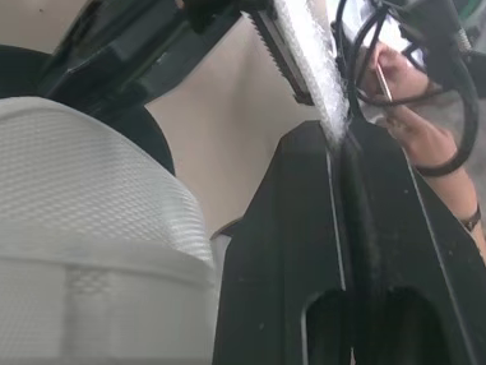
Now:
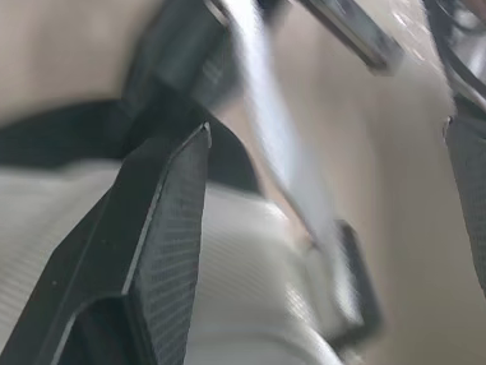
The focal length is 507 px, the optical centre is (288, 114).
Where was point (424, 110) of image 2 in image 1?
hidden
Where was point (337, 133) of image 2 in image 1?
[241, 159]
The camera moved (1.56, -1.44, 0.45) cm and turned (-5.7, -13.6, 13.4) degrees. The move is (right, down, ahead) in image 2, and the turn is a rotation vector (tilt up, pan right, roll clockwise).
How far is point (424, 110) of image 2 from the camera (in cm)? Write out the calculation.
In image 1: hidden, so can't triangulate
Depth by eye ≈ 30.5 cm
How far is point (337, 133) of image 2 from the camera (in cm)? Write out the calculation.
In image 1: (241, 159)
Lens distortion: small
Corrected for the turn = (241, 159) rotated by (5.7, 13.6, -13.4) degrees = (367, 104)
Disparity in x = 367 − 337 = 30 px
Pixels from centre = 367 − 288 = 79 px
Depth = (focal length × move right − pixels from centre × move ahead) ÷ disparity = (507 × 1.56 − 79 × 0.45) ÷ 30 = (790.92 − 35.55) ÷ 30 = 755.37 ÷ 30 = 25.2 cm
